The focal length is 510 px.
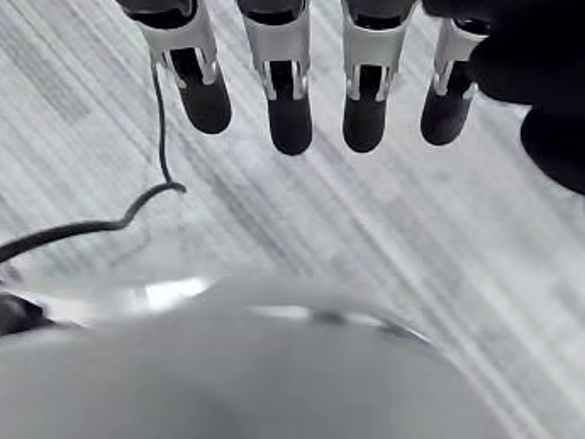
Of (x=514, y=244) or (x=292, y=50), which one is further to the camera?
(x=514, y=244)

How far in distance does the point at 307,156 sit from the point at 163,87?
0.178m

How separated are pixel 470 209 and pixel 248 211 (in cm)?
26.3

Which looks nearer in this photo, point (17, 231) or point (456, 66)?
point (456, 66)

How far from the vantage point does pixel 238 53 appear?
24.22 inches

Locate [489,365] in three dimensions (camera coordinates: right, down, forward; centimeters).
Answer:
(23.1, 17.2, 57.5)

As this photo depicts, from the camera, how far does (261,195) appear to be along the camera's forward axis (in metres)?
0.598

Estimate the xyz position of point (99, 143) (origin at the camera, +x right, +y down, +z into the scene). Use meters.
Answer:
(-0.204, -0.083, 0.598)

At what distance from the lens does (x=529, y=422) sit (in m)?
0.570

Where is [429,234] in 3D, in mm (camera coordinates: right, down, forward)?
(163, 18, 592)

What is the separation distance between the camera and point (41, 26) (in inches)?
24.06

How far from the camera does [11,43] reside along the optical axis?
23.94 inches

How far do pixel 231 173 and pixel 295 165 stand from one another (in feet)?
0.239

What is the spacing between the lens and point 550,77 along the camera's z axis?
0.058 metres

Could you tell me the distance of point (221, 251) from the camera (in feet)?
1.938

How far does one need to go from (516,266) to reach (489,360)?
116mm

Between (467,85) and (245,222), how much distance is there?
1.504 ft

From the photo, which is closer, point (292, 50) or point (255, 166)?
point (292, 50)

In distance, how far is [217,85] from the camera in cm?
17.1

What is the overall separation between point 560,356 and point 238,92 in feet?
1.632

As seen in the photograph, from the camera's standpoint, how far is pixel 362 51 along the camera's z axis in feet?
0.507
